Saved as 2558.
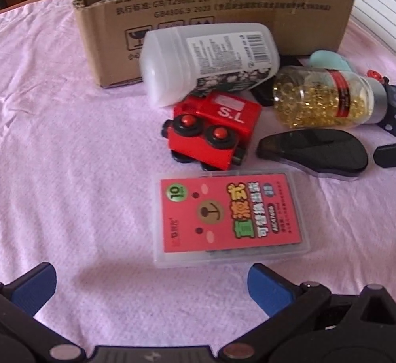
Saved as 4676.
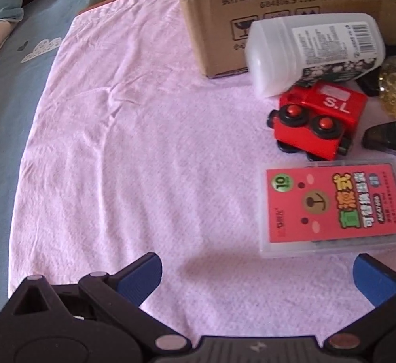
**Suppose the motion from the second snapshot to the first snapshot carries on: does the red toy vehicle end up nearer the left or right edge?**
Left

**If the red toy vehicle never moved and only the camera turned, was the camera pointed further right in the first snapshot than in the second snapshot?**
Yes

